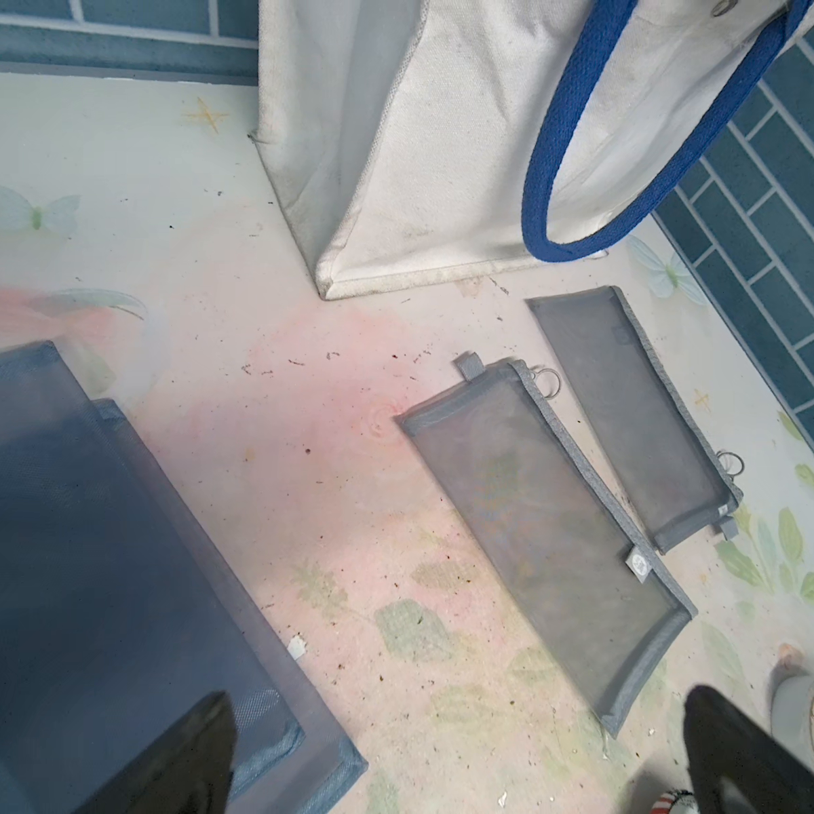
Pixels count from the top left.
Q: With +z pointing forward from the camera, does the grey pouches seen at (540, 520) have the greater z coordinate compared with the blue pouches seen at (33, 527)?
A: yes
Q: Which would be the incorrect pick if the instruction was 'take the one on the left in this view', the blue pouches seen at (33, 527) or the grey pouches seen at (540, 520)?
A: the grey pouches
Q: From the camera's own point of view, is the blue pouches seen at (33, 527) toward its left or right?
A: left
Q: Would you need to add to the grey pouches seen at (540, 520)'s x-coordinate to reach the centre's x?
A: no
